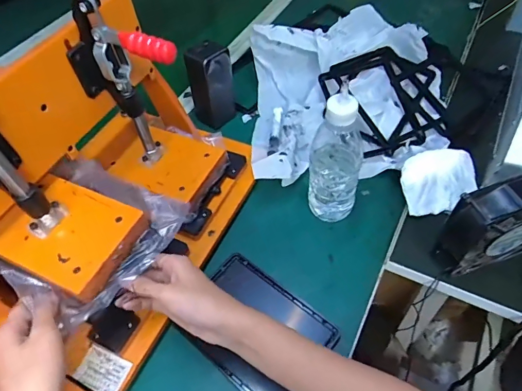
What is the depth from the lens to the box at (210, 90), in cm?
62.2
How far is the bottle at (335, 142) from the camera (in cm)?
47.5
